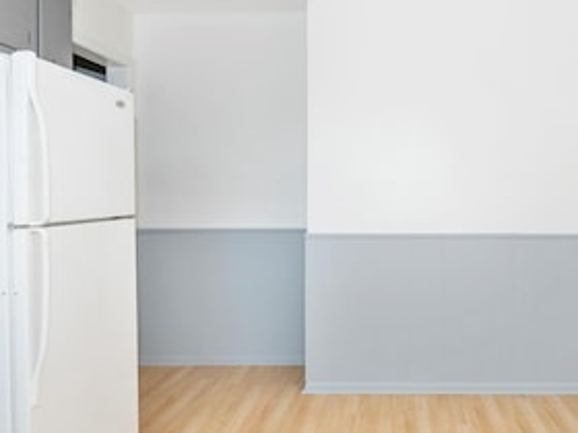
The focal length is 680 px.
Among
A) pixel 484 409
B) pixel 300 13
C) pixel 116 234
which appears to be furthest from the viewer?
pixel 300 13

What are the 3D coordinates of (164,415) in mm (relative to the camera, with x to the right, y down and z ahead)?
(-663, 1100, 3982)

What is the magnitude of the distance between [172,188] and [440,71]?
2.11 metres

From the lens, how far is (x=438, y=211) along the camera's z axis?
412 centimetres

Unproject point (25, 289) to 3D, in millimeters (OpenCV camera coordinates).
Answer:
(-777, 218, 2231)

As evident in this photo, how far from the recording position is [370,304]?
4197mm

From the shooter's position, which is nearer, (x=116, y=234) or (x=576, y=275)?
(x=116, y=234)

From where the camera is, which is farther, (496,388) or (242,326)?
(242,326)

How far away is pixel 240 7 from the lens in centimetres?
473

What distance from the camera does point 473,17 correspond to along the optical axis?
4.04 metres

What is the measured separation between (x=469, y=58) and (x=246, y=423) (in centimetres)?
248

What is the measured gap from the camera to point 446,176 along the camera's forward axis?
4097 mm

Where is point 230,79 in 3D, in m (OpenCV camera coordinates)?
(-0.39, -0.98, 4.93)

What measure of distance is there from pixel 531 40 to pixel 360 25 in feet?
3.47

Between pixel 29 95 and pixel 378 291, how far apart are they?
251 centimetres

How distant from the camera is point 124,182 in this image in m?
2.92

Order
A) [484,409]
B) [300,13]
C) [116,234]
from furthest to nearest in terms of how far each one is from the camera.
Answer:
[300,13]
[484,409]
[116,234]

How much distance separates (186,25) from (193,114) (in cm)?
62

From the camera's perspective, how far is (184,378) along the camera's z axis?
4724 millimetres

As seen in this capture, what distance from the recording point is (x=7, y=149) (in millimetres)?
2202

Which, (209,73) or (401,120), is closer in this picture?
(401,120)

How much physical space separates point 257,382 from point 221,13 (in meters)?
2.54

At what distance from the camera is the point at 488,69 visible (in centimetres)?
403
